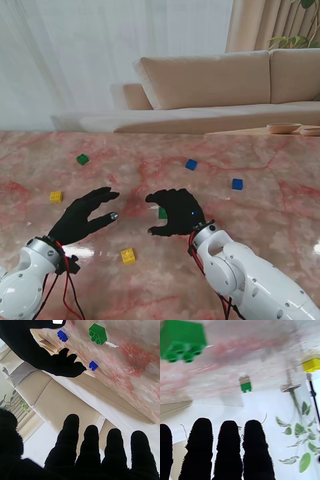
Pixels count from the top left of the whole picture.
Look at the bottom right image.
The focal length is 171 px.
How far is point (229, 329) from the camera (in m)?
0.169
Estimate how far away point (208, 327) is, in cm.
15.4
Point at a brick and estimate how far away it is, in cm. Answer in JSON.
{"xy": [181, 340], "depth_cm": 13.0}
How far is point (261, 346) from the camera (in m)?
0.232
